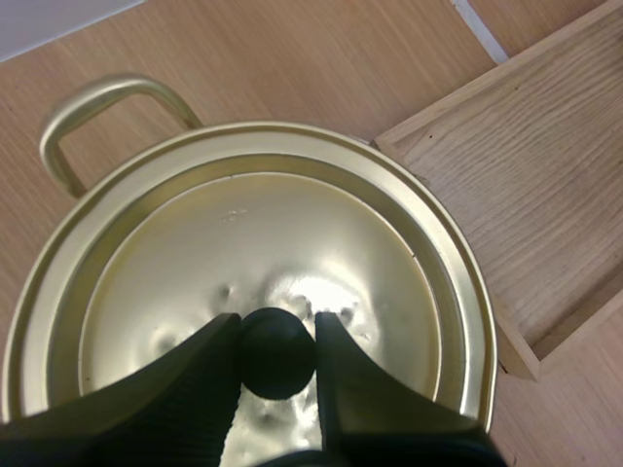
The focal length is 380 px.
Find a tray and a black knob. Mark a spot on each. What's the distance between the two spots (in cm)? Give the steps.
Tray: at (545, 186), depth ≈ 24.2 cm
Black knob: at (276, 354), depth ≈ 11.4 cm
Difference in the image plane ≈ 17.3 cm
Depth difference = 24.2 - 11.4 = 12.8 cm
Total distance = √(difference in the image plane² + depth difference²) = √(17.3² + 12.8²) = 21.5 cm
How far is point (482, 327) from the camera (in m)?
0.149
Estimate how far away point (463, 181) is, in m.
0.233
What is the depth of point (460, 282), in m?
0.152
